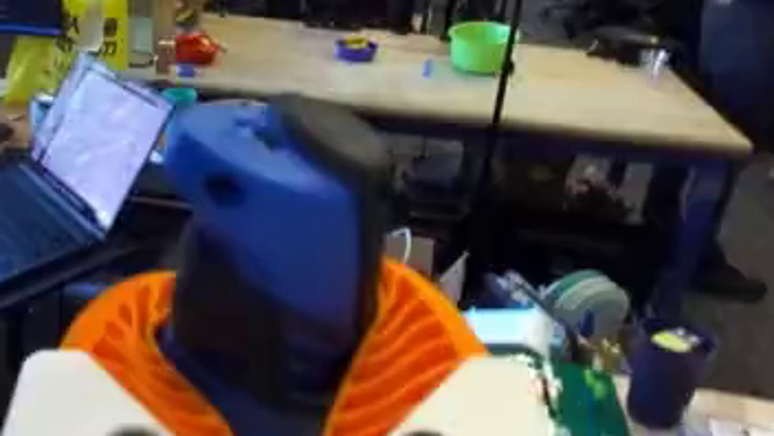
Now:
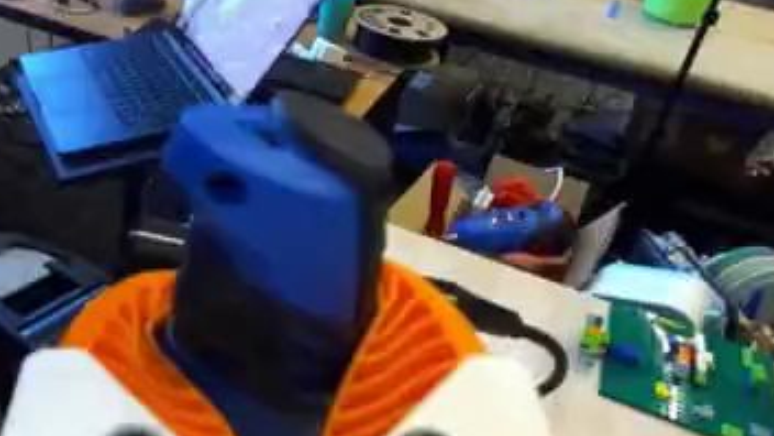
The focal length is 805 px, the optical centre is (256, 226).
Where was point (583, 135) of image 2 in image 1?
[424, 181]
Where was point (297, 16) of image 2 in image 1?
[150, 132]
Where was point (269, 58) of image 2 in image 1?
[131, 174]
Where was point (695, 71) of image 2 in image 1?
[506, 114]
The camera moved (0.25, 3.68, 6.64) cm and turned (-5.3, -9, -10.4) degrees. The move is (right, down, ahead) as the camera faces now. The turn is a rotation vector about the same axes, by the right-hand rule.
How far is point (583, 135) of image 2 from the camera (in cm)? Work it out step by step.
Match in image 1: (424, 181)
Lens distortion: small
Corrected for the turn = (424, 181) rotated by (5.3, 9, 10.4) degrees = (576, 147)
Parallax in y = 147 - 135 = 12 px
Pixels from centre = 147 - 226 = -79 px
Depth = (focal length · move down - pixels from centre · move ahead) / parallax = (805 · 3.68 - (-79) · 6.64) / 12 = (2962.4 - (-524.56)) / 12 = 3486.96 / 12 = 290.6 cm
